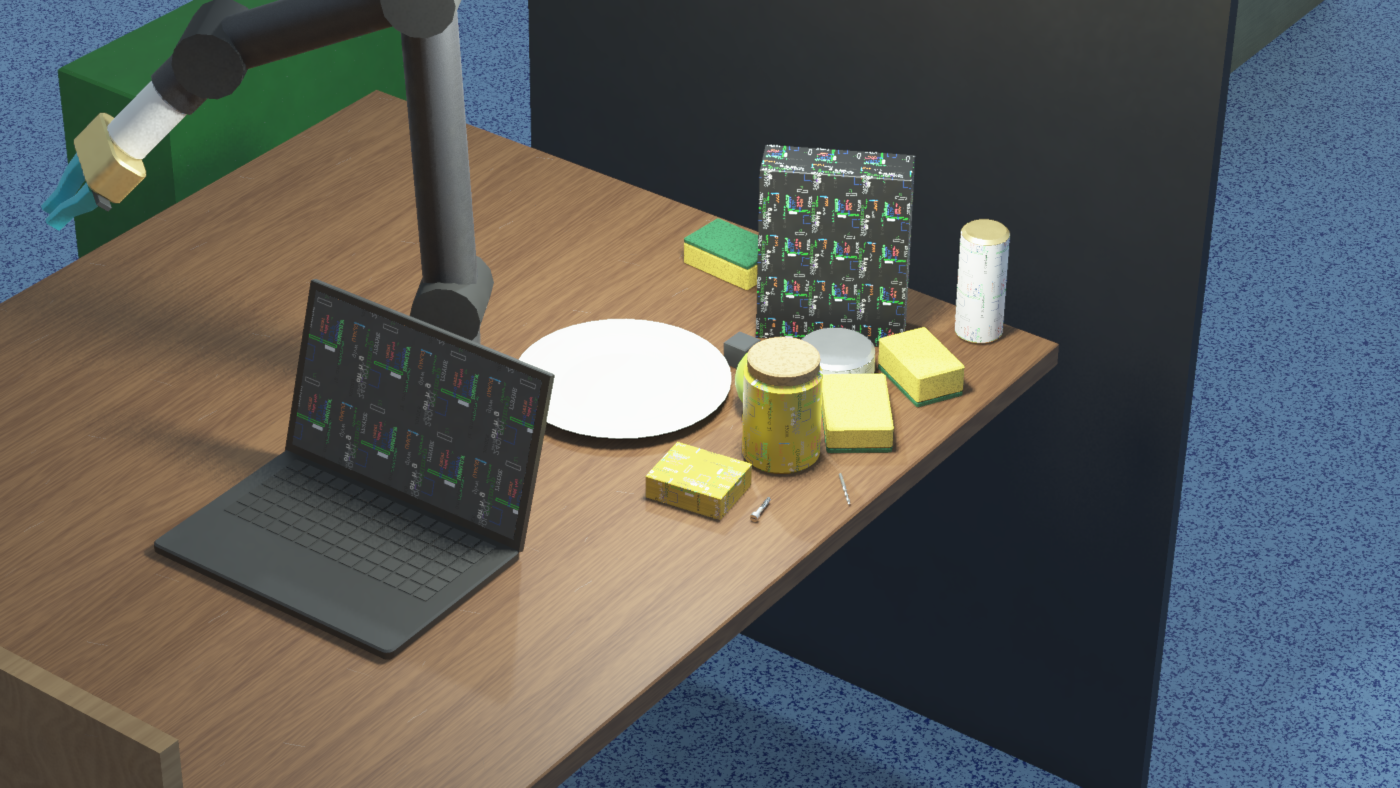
Find the depth of the cube located at (738, 348). (Unit: meters) No need to be exact. Approximately 3.4 m.
Is the plate located at (629, 377) more than 6 m from where the picture was taken? Reply YES or NO. NO
Depth of the box located at (698, 480) from the viewer in meters? No need to be exact. It's about 3.2 m away.
How far off is the sponge located at (856, 413) from the cube located at (738, 348) in meters? No need to be exact. I'd say 0.2 m.
For this image, determine the depth of the spot at pixel (464, 121). (Unit: meters) No need to be exact. The depth is 3.2 m.
